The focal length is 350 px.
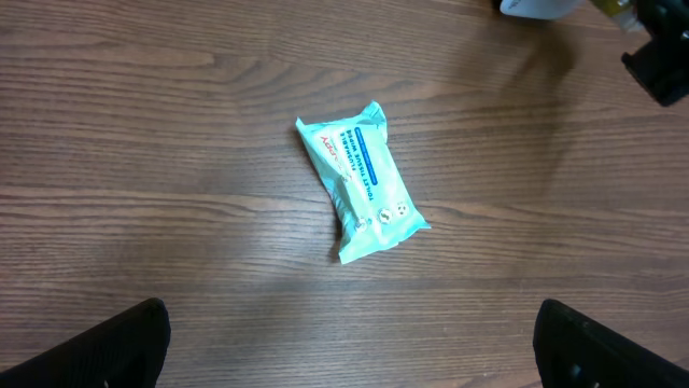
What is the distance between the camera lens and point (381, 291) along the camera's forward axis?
12.22 inches

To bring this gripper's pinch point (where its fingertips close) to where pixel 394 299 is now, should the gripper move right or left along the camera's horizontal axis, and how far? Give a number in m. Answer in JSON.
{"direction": "right", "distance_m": 0.045}

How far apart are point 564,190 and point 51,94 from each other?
0.481m

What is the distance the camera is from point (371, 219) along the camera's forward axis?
0.932ft

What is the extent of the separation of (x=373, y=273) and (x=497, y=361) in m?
0.150

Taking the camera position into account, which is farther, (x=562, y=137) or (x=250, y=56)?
(x=562, y=137)

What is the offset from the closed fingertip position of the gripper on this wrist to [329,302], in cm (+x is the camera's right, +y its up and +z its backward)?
(-1.2, -5.8, -20.3)

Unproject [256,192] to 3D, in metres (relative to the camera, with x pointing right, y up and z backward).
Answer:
(-0.075, 0.002, -0.295)

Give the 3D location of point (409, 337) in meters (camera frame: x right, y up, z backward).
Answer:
(0.057, -0.127, -0.312)

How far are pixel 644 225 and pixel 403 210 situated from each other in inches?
12.27

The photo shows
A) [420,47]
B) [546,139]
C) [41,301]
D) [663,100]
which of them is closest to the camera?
[41,301]

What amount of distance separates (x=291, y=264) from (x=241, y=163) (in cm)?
9.5

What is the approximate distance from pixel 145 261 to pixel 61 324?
6.9 centimetres

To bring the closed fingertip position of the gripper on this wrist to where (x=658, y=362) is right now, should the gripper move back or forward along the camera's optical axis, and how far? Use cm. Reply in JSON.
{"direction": "back", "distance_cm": 3.3}

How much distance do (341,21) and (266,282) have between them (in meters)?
0.252

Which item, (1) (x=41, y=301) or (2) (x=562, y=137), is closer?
(1) (x=41, y=301)

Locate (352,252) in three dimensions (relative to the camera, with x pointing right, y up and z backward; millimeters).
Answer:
(6, -47, -284)

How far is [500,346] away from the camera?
0.332 metres

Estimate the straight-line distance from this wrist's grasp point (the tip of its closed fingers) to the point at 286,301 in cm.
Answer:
20.8

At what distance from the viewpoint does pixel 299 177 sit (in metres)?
0.306

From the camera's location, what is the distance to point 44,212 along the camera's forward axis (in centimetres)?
25.7

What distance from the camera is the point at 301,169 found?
1.008ft

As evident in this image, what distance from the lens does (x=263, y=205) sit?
29.5 centimetres

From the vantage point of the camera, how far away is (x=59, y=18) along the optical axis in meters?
0.275

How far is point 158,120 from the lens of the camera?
284 millimetres

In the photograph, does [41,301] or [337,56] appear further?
[337,56]

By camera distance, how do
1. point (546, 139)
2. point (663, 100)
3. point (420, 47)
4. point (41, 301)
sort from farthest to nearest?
point (546, 139) > point (420, 47) > point (663, 100) > point (41, 301)
